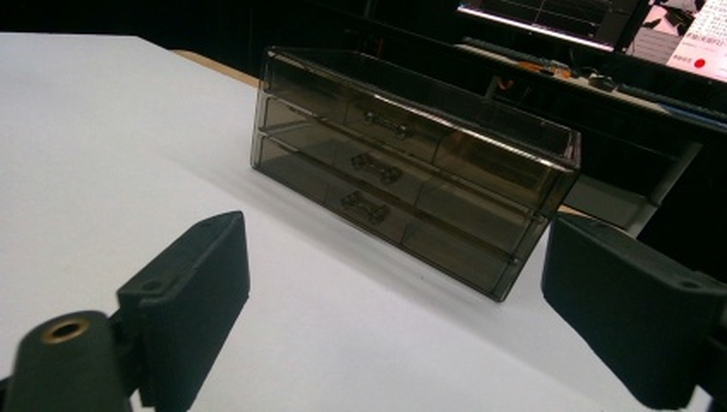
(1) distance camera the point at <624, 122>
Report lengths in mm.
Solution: About 1638 mm.
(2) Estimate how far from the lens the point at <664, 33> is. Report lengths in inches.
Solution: About 50.6 in.
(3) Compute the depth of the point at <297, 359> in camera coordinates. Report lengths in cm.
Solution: About 18.1 cm.
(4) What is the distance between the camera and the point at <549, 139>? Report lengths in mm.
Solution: About 321 mm.
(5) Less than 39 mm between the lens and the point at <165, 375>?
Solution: No.
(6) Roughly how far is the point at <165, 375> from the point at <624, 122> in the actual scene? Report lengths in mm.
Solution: About 2016 mm.
